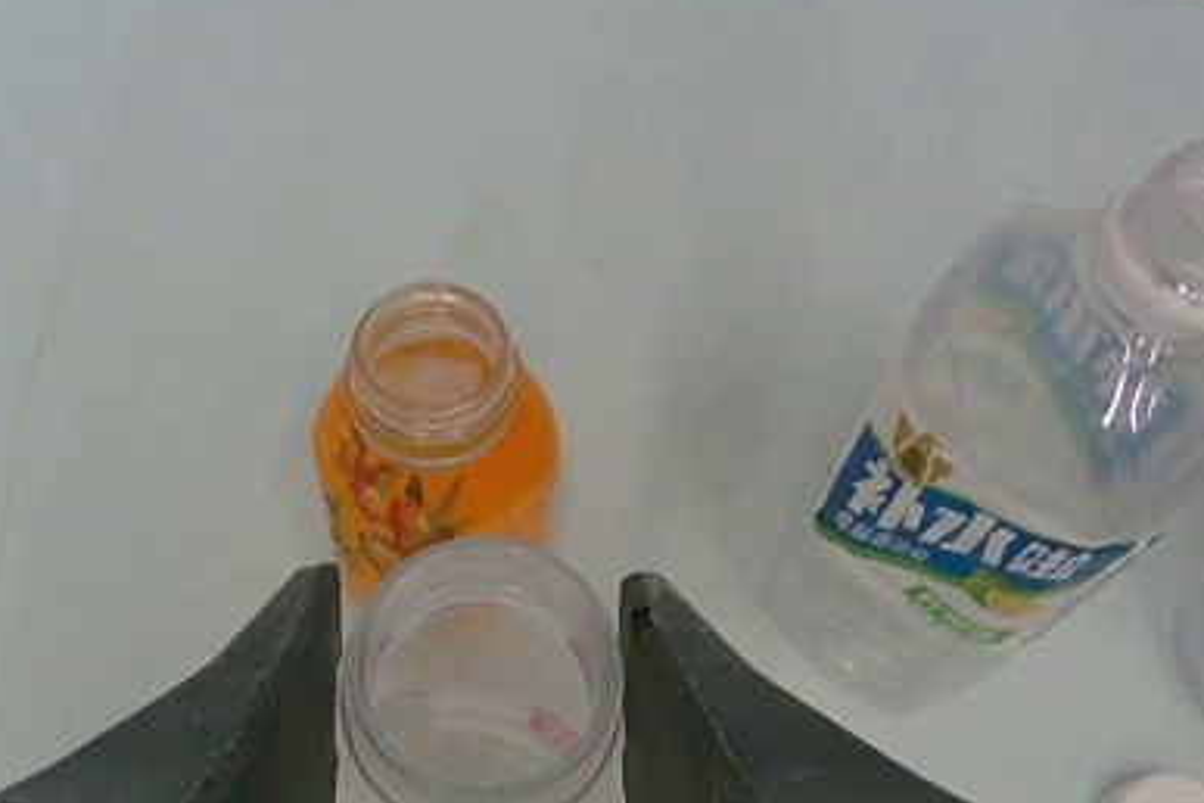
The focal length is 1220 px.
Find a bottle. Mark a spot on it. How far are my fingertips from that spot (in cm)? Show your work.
Where the fingertips would meet: at (483, 603), depth ≈ 14.9 cm
Bottle: at (1071, 387), depth ≈ 22.2 cm
Ahead = object depth − fingertip depth = 22.2 − 14.9 = 7.3 cm
Right of the fingertips ≈ 10.7 cm
Down from the fingertips ≈ -3.1 cm
Straight-line distance = √(ahead² + right² + down²) = √(7.3² + 10.7² + (-3.1)²) = 13.3 cm
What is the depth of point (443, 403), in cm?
27.4
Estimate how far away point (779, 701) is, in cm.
10.2
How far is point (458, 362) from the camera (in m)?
0.28
